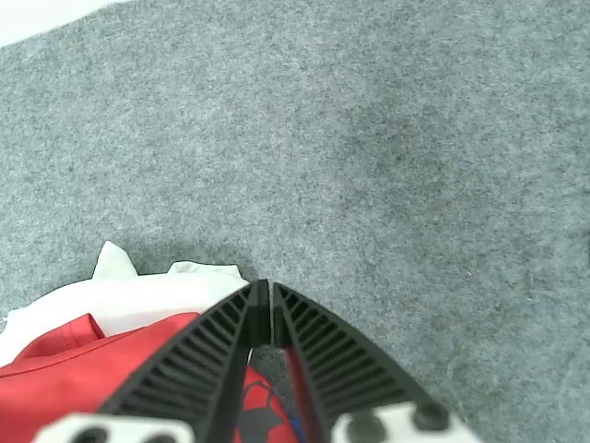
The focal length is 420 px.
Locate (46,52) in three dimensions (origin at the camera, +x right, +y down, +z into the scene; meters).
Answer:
(-0.210, -0.144, 0.355)

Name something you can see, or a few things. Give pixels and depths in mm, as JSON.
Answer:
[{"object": "red shirt", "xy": [83, 368], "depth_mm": 213}]

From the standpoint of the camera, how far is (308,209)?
1.011 feet

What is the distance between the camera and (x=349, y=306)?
0.294 m

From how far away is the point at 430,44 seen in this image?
31.5cm

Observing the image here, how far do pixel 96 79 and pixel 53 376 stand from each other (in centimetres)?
24.1

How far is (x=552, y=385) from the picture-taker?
0.271 meters

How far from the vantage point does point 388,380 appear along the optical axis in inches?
3.41

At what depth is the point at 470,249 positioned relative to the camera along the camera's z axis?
0.290 meters

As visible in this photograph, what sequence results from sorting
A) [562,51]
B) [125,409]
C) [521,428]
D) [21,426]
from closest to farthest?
[125,409] < [21,426] < [521,428] < [562,51]

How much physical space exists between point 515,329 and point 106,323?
0.261 metres

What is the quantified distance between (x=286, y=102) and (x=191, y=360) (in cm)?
26.0

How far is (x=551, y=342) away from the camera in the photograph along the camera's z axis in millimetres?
275

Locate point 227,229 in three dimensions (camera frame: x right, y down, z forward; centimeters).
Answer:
(-5.0, 0.6, 31.3)

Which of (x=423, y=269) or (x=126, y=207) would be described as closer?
(x=423, y=269)

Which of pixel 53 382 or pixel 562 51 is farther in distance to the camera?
pixel 562 51

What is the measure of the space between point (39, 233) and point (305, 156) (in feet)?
0.719

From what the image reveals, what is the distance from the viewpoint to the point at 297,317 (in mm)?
117
